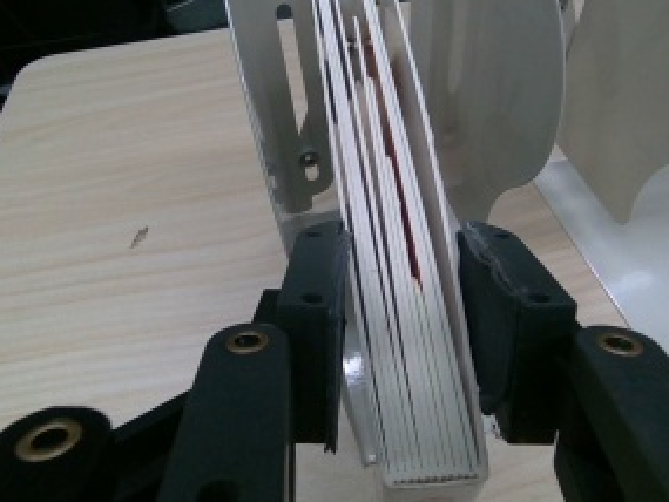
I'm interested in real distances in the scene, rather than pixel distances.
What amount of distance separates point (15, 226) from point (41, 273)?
0.044m

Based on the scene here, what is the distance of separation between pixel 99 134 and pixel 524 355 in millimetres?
339

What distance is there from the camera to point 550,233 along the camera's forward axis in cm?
26.1

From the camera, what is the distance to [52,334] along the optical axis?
251 mm

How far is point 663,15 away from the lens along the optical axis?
181mm

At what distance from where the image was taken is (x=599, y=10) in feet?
0.708

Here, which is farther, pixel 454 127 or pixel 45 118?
pixel 45 118

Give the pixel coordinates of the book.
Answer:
(414, 346)

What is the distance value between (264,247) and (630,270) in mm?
184

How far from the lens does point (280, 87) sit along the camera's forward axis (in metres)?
0.207

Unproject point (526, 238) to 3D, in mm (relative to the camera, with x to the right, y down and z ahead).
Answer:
(100, -7, 260)

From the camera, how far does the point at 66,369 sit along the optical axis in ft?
0.783

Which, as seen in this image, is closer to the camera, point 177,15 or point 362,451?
point 362,451

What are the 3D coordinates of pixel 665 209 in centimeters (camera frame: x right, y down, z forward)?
(17.7, -2.2, 26.2)

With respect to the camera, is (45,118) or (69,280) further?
(45,118)

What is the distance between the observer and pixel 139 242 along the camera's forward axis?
0.282m

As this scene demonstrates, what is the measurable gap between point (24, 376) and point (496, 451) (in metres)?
0.209

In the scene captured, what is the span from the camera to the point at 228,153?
1.053 ft
